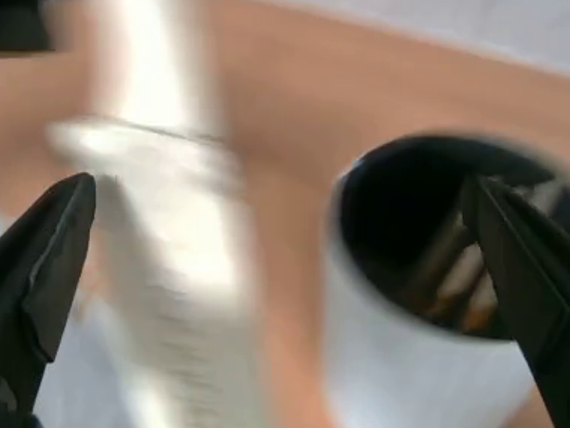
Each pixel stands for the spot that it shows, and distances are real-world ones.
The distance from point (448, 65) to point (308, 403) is 53 cm.
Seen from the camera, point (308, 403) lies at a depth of 41 cm.
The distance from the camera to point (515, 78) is 70 cm.
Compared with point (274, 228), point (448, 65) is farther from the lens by 18 cm.
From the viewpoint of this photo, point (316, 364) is 43 cm away.
